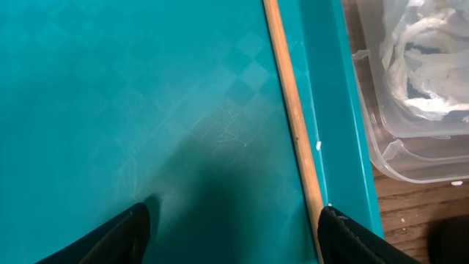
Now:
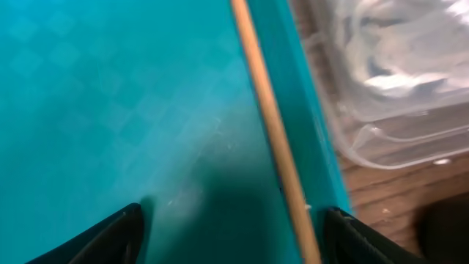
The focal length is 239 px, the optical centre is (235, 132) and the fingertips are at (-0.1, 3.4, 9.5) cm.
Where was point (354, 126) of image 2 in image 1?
[387, 140]
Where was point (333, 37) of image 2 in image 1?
[383, 56]
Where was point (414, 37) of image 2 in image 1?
[452, 68]
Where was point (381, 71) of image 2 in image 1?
[419, 94]
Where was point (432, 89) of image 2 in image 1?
[463, 117]
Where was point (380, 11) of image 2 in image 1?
[424, 39]
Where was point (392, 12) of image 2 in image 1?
[434, 41]
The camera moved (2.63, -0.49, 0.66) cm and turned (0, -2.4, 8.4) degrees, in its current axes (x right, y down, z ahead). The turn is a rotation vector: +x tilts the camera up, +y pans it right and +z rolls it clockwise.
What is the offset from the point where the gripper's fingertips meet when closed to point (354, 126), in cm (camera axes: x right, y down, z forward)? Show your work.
In image 1: (387, 140)
Lens distortion: small
Corrected for the turn = (387, 140) rotated by (0, 2.4, -8.4) degrees = (401, 117)
Shift in x = 401 - 354 = 47 px
Pixels from centre = 401 - 235 = 166 px
Depth = (focal length × move right - pixels from centre × move ahead) / shift = (239 × 2.63 - 166 × 0.66) / 47 = (628.57 - 109.56) / 47 = 519.01 / 47 = 11.0 cm
Right of the camera = (x - centre x) × depth / focal length = (354 - 235) × 11.0 / 239 = 5.5 cm
Down from the camera = (y - centre y) × depth / focal length = (126 - 132) × 11.0 / 239 = -0.3 cm
From the fingertips = (right, down, depth) - fingertips = (5.5, -0.3, 11.0) - (-0.1, 3.4, 9.5) = (5.6, -3.7, 1.5) cm
Would the fingertips close on that exact spot? no
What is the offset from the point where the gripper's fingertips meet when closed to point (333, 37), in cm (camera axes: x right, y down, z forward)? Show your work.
In image 1: (383, 56)
Lens distortion: small
Corrected for the turn = (383, 56) rotated by (0, 2.4, -8.4) degrees = (384, 32)
Shift in x = 384 - 333 = 51 px
Pixels from centre = 384 - 235 = 149 px
Depth = (focal length × move right - pixels from centre × move ahead) / shift = (239 × 2.63 - 149 × 0.66) / 51 = (628.57 - 98.34) / 51 = 530.23 / 51 = 10.4 cm
Right of the camera = (x - centre x) × depth / focal length = (333 - 235) × 10.4 / 239 = 4.3 cm
Down from the camera = (y - centre y) × depth / focal length = (37 - 132) × 10.4 / 239 = -4.1 cm
From the fingertips = (right, down, depth) - fingertips = (4.3, -4.1, 10.4) - (-0.1, 3.4, 9.5) = (4.4, -7.5, 0.9) cm
Would the fingertips close on that exact spot? no
